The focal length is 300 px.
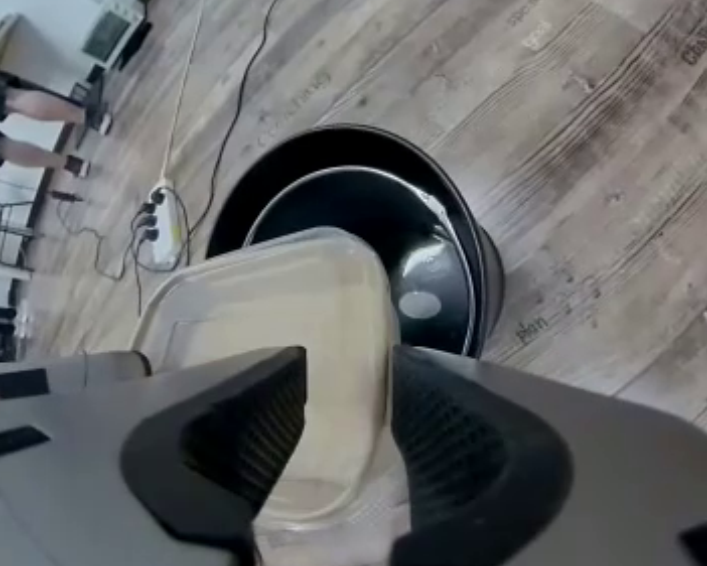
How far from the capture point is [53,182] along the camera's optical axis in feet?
5.842

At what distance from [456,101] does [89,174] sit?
1.766 m

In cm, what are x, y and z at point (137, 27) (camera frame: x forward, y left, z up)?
(116.0, 131.0, 143.0)

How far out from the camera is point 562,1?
0.300 m

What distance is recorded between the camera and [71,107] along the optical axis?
967mm

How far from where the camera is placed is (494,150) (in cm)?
37.8

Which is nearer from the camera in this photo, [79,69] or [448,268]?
[448,268]

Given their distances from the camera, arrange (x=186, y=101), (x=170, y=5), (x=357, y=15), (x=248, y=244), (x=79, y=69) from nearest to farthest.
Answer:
1. (x=248, y=244)
2. (x=357, y=15)
3. (x=186, y=101)
4. (x=170, y=5)
5. (x=79, y=69)

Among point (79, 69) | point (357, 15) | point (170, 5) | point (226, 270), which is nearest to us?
point (226, 270)

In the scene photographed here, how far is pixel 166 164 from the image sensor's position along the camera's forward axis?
2.585 feet

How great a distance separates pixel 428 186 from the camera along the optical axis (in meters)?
0.182

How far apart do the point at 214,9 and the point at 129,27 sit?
1037mm

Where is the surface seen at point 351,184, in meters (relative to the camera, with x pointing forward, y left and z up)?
(0.232, 0.001, 0.076)

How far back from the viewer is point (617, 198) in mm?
310

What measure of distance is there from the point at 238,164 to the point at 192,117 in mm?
322

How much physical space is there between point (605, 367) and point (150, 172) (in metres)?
1.189

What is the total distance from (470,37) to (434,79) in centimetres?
10.0

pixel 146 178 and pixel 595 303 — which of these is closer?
pixel 595 303

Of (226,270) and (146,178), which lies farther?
(146,178)

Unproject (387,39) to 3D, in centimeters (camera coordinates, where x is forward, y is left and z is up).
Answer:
(44.7, -6.9, 44.1)

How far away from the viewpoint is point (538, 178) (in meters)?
0.355

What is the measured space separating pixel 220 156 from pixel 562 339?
0.754m

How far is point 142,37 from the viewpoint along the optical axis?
110.6cm
